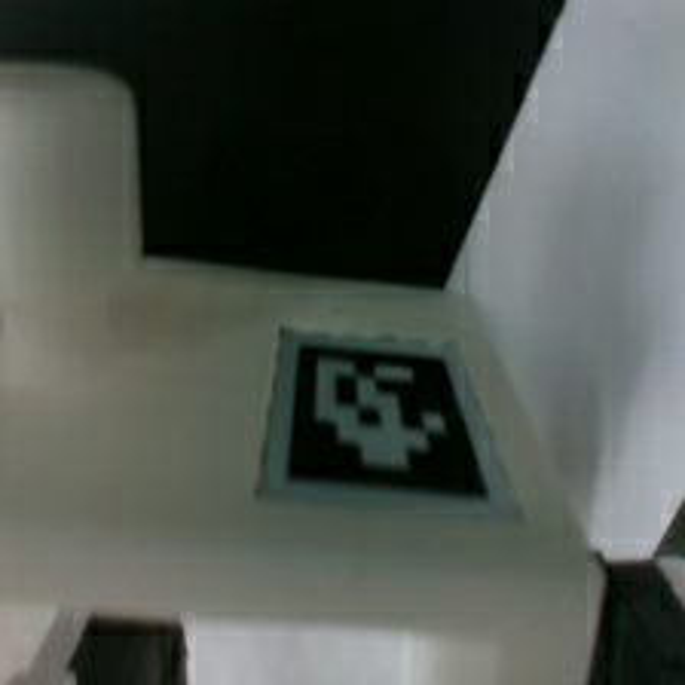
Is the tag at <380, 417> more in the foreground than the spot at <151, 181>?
yes

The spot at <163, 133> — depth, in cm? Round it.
8 centimeters

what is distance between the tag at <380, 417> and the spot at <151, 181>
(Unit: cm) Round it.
5 centimeters

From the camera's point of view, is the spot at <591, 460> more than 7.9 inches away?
no

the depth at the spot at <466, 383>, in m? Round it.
0.07 meters

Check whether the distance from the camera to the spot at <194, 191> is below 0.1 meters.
yes

